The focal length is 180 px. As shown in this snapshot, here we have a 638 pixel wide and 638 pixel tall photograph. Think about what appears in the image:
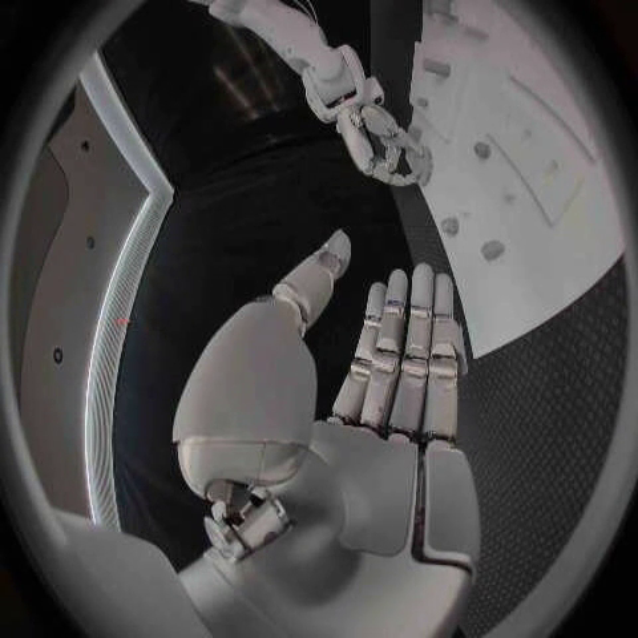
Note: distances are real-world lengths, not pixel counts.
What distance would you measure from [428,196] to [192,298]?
105.2cm

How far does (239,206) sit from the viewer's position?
1.073 meters

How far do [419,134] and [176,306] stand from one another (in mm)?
1165

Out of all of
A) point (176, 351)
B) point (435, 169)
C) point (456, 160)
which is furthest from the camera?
point (176, 351)

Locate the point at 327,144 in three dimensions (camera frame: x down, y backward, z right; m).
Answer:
(-1.238, -1.312, 0.042)

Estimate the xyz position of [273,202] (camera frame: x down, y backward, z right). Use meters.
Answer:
(-0.600, -1.045, -0.318)

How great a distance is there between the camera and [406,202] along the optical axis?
17.79 inches

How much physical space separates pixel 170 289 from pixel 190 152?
41.25 inches

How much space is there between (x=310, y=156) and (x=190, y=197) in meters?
1.091

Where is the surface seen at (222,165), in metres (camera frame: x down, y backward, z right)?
(-1.116, -1.261, -0.906)

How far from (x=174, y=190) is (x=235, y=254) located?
125.8cm

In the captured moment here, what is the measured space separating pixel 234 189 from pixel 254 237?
577 millimetres

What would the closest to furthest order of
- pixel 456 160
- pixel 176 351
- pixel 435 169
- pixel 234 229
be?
pixel 456 160, pixel 435 169, pixel 176 351, pixel 234 229

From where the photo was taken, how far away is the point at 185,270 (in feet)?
2.928

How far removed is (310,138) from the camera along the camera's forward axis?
127.6 centimetres

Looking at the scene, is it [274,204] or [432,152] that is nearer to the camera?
[432,152]

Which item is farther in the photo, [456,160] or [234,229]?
[234,229]

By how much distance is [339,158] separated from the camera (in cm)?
119.0

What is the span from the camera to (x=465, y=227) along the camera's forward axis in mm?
191

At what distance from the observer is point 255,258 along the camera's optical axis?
0.876 metres

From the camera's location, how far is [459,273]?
0.225 m

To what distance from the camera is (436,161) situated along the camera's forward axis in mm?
235

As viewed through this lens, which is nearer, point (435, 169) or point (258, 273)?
point (435, 169)
